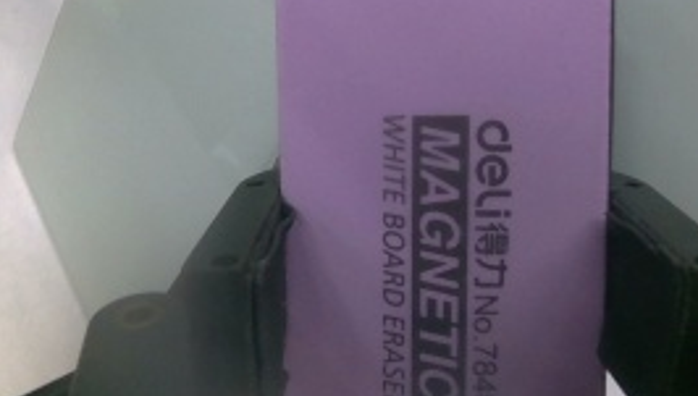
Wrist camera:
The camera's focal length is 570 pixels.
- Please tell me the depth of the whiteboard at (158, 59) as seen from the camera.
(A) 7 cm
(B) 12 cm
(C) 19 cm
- (C)
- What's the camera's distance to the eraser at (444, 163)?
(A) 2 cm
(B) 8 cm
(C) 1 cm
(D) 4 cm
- (B)
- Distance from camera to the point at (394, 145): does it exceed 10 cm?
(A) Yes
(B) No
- (B)
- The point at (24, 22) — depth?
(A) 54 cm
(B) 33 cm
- (B)
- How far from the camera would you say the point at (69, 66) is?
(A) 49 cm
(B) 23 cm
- (B)
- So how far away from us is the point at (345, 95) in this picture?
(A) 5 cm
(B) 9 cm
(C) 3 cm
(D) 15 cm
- (B)
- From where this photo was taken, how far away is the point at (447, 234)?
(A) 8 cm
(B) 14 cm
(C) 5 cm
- (A)
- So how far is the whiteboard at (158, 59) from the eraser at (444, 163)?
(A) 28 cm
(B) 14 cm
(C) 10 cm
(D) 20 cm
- (B)
